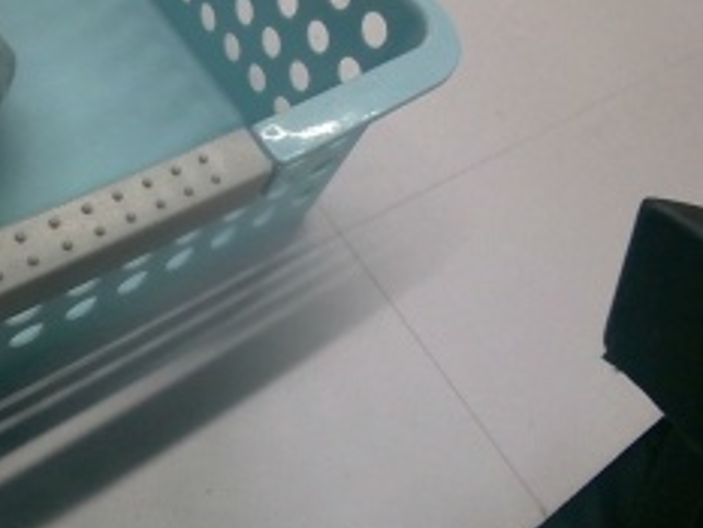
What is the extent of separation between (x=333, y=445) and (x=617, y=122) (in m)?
0.201

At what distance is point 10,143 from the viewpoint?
0.641 ft

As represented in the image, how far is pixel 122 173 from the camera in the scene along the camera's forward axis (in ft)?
0.671

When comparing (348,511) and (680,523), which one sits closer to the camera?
(348,511)

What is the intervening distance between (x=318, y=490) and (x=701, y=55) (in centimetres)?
29.9

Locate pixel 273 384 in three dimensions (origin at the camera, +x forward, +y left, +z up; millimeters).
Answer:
(190, 23, -35)

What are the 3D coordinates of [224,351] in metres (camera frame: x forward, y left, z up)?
(0.190, 0.038, -0.026)

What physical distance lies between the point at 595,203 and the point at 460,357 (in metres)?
0.099

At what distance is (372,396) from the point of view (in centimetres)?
20.1

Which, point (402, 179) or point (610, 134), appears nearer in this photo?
point (402, 179)

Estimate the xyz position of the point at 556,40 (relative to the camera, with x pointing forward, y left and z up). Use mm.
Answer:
(321, -92, 102)

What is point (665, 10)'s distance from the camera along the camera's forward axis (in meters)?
0.366

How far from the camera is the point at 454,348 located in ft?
0.720

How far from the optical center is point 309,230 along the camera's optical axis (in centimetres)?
22.1

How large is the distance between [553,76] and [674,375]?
245 millimetres

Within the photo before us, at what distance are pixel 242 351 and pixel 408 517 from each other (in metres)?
0.066

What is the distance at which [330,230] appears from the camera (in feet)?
0.735

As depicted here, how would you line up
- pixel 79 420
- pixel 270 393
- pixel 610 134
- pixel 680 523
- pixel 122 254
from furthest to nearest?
1. pixel 610 134
2. pixel 680 523
3. pixel 270 393
4. pixel 79 420
5. pixel 122 254

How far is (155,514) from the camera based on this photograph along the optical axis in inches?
6.39

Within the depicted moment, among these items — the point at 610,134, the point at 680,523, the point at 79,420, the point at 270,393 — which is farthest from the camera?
the point at 610,134

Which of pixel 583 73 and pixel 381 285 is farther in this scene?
pixel 583 73

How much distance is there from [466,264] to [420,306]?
0.087ft

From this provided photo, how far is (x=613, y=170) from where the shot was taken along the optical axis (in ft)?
0.953
